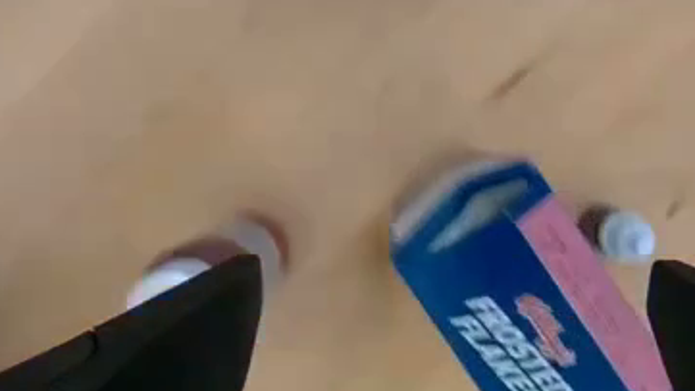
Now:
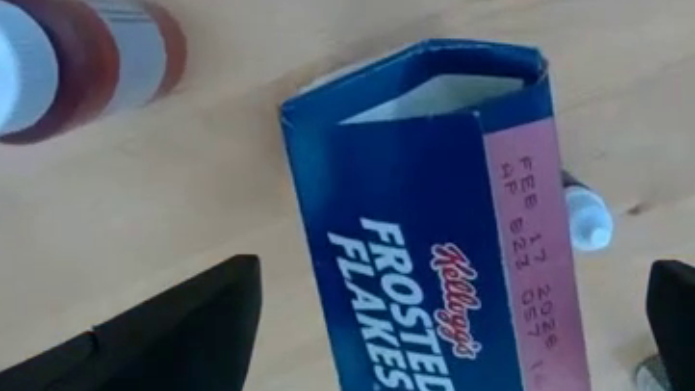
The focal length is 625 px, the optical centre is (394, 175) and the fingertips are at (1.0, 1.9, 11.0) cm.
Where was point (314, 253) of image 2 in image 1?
[445, 335]
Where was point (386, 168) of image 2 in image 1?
[466, 266]
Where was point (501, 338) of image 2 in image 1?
[585, 341]
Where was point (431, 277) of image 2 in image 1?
[522, 320]
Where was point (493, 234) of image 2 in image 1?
[549, 278]
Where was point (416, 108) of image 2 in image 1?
[470, 223]
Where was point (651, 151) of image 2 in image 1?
[662, 161]
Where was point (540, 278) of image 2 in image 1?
[591, 294]
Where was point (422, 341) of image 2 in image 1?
[536, 364]
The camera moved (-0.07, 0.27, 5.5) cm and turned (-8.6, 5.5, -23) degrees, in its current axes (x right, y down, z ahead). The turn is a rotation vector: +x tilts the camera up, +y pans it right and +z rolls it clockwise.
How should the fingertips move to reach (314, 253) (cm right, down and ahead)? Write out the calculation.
Match in image 1: (445, 335)
Lens distortion: small
Without the rotation = (445, 335) rotated by (8.6, -5.5, 23) degrees = (339, 236)
Parallax in x = 339 - 314 = 25 px
Pixels from centre = 339 - 394 = -55 px
Depth = (focal length · move right - pixels from centre · move ahead) / parallax = (625 · (-0.07) - (-55) · 5.5) / 25 = (-43.75 - (-302.5)) / 25 = 258.75 / 25 = 10.3 cm
Right of the camera = (x - centre x) · depth / focal length = (314 - 394) · 10.3 / 625 = -1.3 cm
Down from the camera = (y - centre y) · depth / focal length = (253 - 175) · 10.3 / 625 = 1.3 cm
From the fingertips = (right, down, depth) - fingertips = (-1.3, 1.3, 10.3) - (1.0, 1.9, 11.0) = (-2.3, -0.6, -0.7) cm
Between the fingers? maybe
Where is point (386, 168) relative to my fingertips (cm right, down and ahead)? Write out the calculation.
Match in image 1: (466, 266)
Lens distortion: small, but there's too little parallax to triangulate reliably
Depth ≈ 9.2 cm
Right of the camera = (x - centre x) · depth / focal length = (386 - 394) · 9.2 / 625 = -0.1 cm
Down from the camera = (y - centre y) · depth / focal length = (168 - 175) · 9.2 / 625 = -0.1 cm
From the fingertips = (right, down, depth) - fingertips = (-0.1, -0.1, 9.2) - (1.0, 1.9, 11.0) = (-1.1, -2.0, -1.8) cm
Between the fingers? no
